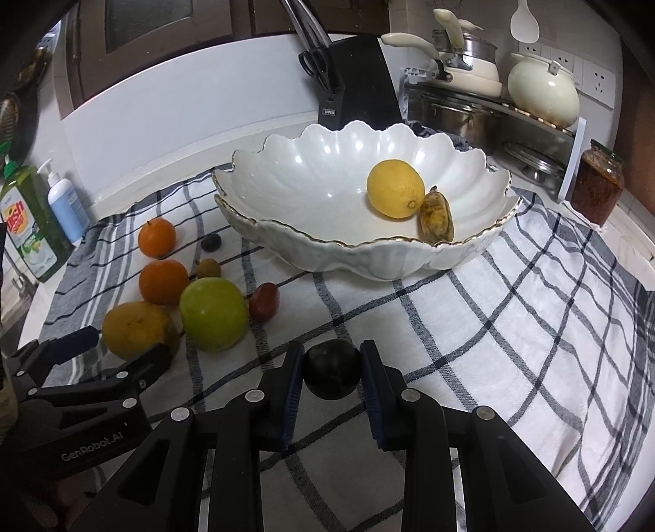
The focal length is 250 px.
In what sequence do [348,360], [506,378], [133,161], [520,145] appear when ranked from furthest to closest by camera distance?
1. [520,145]
2. [133,161]
3. [506,378]
4. [348,360]

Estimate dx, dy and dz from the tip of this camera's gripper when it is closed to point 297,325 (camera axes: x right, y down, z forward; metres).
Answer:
(-0.025, -0.006, 0.041)

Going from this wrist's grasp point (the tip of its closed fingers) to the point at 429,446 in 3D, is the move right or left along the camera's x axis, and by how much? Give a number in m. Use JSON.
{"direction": "right", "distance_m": 0.024}

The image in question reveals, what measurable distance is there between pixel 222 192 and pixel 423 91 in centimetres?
50.2

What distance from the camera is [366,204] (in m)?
0.258

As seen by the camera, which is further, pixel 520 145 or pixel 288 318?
pixel 520 145

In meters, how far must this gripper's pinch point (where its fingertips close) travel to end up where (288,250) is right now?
0.063

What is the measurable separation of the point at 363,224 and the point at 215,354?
172 millimetres

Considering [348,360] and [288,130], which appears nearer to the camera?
[348,360]

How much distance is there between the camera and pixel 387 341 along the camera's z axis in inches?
6.24

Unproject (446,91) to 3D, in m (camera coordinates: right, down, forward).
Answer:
(0.228, -0.378, 0.359)

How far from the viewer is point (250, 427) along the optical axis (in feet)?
0.200

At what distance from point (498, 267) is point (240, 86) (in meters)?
0.503

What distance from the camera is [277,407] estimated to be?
7.2cm

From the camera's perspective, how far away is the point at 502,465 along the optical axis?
43 mm

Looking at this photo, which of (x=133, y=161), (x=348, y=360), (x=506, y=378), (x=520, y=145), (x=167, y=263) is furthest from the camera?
(x=520, y=145)

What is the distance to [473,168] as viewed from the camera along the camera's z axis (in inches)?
9.23

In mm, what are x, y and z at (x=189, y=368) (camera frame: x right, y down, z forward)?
(-99, 61, 149)

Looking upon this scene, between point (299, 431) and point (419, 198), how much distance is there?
202 mm

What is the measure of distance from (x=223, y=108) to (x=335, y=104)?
0.693ft

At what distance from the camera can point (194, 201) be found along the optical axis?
320mm

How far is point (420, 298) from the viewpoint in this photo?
0.180m

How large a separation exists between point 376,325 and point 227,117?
46.6 cm

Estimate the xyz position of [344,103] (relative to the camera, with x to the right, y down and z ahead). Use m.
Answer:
(0.022, -0.307, 0.356)

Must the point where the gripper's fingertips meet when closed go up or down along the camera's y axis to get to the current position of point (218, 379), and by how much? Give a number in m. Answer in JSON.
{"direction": "down", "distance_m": 0.027}

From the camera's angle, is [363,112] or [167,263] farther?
[363,112]

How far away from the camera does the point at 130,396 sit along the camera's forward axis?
0.079m
